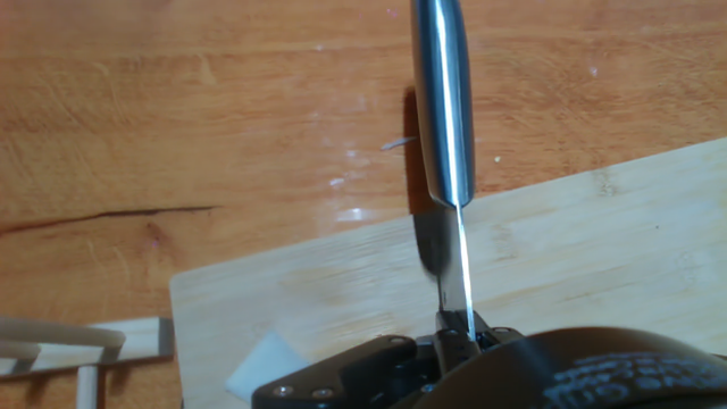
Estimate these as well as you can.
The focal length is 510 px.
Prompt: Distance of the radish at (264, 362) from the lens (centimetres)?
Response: About 25.2cm

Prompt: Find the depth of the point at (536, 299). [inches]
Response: About 10.3in

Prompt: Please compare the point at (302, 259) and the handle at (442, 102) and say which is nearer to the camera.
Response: The handle at (442, 102)

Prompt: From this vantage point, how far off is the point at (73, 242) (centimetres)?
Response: About 29.4cm

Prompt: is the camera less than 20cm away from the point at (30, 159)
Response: No

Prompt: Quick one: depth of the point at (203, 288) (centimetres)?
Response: About 26.7cm

